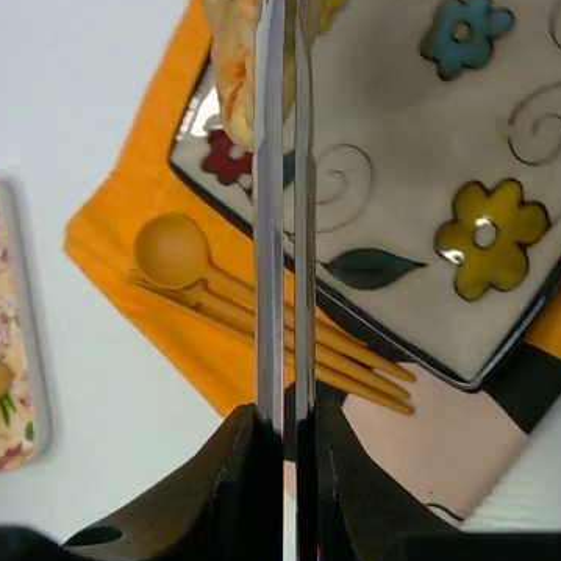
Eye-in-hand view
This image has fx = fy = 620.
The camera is 258 mm above the work surface.
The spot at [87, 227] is 18 mm above the work surface.
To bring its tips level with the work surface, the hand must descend 136 mm.
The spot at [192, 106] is 18 mm above the work surface.
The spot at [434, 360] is 18 mm above the work surface.
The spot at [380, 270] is 16 mm above the work surface.
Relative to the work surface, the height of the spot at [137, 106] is 0 mm.
